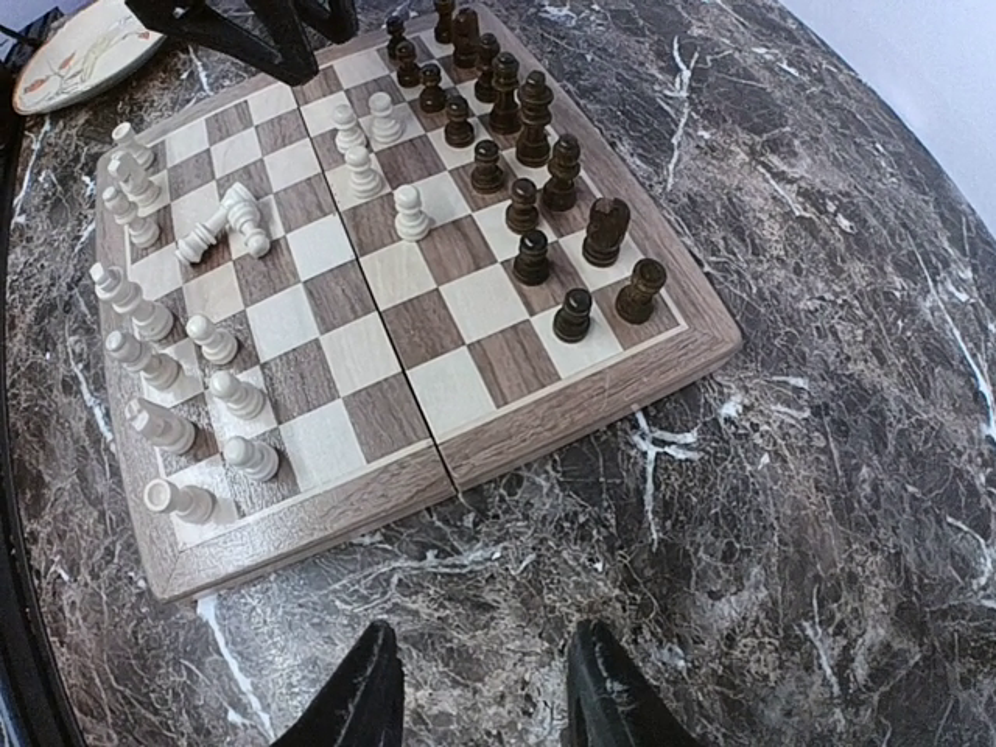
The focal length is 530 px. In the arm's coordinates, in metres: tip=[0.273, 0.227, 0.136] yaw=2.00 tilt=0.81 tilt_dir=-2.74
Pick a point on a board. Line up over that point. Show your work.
Board: at (413, 369)
Where the gripper would land: (480, 604)
Gap right in the image ≈ -0.028 m
Gap up in the image ≈ 0.095 m
Image right, in the arm's axes = (cos(yaw), sin(yaw)) = (cos(2.00), sin(2.00)) = (-0.416, 0.909)
Image up, in the arm's axes = (-sin(yaw), cos(yaw)) = (-0.909, -0.416)
Move = gap right × image right + gap up × image up = -0.028 × (-0.416, 0.909) + 0.095 × (-0.909, -0.416) = (-0.075, -0.065) m
Goal = tip + move = (0.273, 0.227) + (-0.075, -0.065) = (0.198, 0.162) m
Distance to move = √((-0.075)² + (-0.065)²) = 0.099 m
Already lined up (within 0.02 m)? 0.099 ≥ 0.02, so no
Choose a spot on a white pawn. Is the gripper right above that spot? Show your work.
White pawn: at (254, 458)
Where the gripper would land: (480, 604)
Gap right in the image ≈ -0.085 m
Gap up in the image ≈ 0.053 m
Image right, in the arm's axes = (cos(yaw), sin(yaw)) = (cos(2.00), sin(2.00)) = (-0.416, 0.909)
Image up, in the arm's axes = (-sin(yaw), cos(yaw)) = (-0.909, -0.416)
Move = gap right × image right + gap up × image up = -0.085 × (-0.416, 0.909) + 0.053 × (-0.909, -0.416) = (-0.013, -0.099) m
Goal = tip + move = (0.273, 0.227) + (-0.013, -0.099) = (0.260, 0.128) m
Distance to move = √((-0.013)² + (-0.099)²) = 0.100 m
Lined up (within 0.02 m)? 0.100 ≥ 0.02, so no
